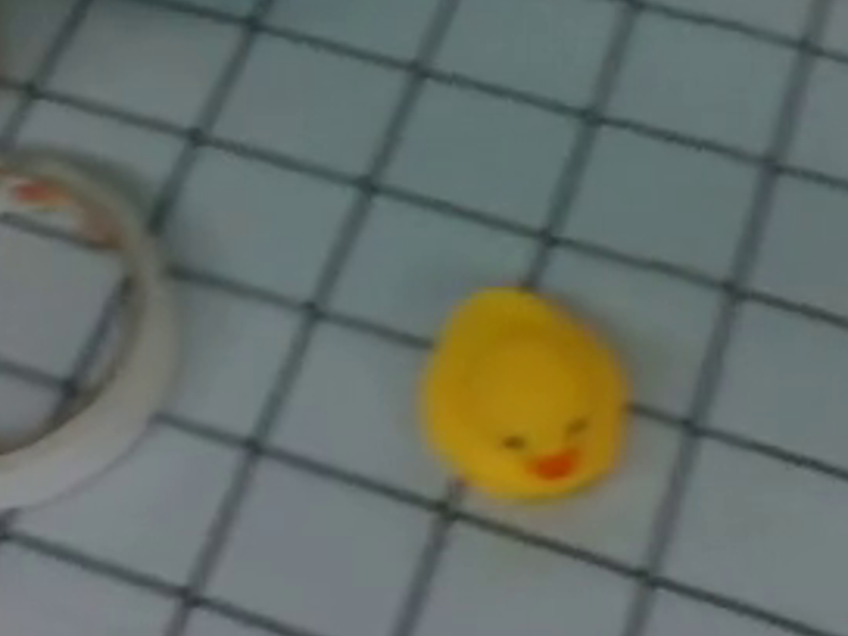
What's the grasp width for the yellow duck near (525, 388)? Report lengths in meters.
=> 0.047m
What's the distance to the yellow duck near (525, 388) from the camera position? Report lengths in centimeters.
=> 41.6cm
